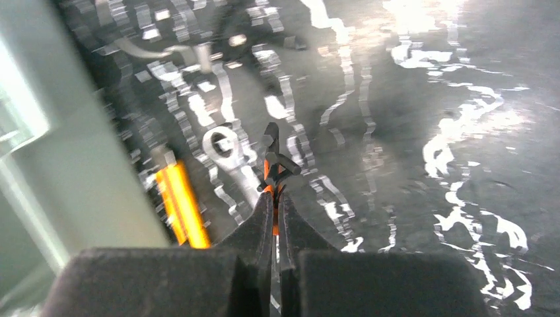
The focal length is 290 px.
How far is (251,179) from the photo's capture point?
10.31 inches

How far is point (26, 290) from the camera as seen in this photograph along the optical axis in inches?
13.44

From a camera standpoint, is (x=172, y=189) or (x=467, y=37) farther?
(x=172, y=189)

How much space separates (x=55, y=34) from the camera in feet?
0.865

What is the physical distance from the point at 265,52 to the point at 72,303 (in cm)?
21.1

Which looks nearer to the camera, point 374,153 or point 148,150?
point 374,153

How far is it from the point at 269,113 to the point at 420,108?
0.368ft

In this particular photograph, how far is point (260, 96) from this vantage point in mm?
230

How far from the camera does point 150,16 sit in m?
0.241

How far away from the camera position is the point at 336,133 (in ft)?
0.719

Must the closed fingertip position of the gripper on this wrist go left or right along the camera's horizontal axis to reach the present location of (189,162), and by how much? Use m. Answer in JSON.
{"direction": "left", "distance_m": 0.082}

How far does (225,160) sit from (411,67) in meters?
0.169

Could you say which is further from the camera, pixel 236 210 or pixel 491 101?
pixel 236 210

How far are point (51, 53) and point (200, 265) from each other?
31.5cm

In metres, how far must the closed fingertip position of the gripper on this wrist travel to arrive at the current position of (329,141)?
0.094

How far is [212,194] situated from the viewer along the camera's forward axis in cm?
28.6

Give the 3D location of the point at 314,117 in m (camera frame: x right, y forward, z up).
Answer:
(0.026, 0.221, 0.034)

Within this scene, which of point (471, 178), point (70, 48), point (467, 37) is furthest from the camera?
point (70, 48)

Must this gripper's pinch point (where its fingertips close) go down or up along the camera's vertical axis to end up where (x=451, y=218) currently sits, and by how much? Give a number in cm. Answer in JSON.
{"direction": "down", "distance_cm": 2.5}

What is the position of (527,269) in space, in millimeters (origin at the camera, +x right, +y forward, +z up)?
(178, 204, -78)

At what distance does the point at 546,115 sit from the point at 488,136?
3.0 cm

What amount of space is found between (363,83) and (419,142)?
57 millimetres

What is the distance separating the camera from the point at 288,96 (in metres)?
0.222

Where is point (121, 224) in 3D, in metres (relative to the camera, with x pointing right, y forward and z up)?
(-0.153, 0.273, -0.060)

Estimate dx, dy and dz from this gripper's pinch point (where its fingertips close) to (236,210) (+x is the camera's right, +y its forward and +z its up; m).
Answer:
(-0.035, 0.132, -0.030)

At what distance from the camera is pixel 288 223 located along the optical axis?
98 millimetres

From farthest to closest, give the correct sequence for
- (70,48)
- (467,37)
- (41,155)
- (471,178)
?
(70,48)
(41,155)
(471,178)
(467,37)
